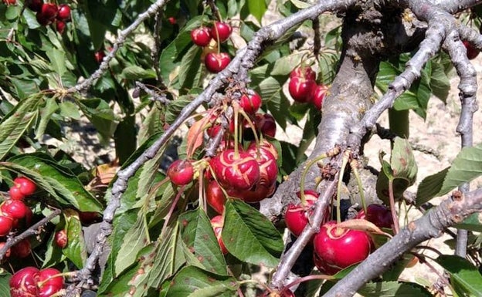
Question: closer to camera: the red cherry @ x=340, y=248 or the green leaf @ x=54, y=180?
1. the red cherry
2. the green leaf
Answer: 1. the red cherry

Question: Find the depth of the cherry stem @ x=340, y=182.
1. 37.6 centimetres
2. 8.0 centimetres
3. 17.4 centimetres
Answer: 1. 37.6 centimetres

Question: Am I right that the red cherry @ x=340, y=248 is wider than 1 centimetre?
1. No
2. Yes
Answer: 2. Yes

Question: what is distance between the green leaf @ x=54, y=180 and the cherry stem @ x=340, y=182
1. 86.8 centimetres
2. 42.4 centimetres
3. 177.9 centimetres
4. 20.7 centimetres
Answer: 4. 20.7 centimetres

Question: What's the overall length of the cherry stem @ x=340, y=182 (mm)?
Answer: 31 millimetres

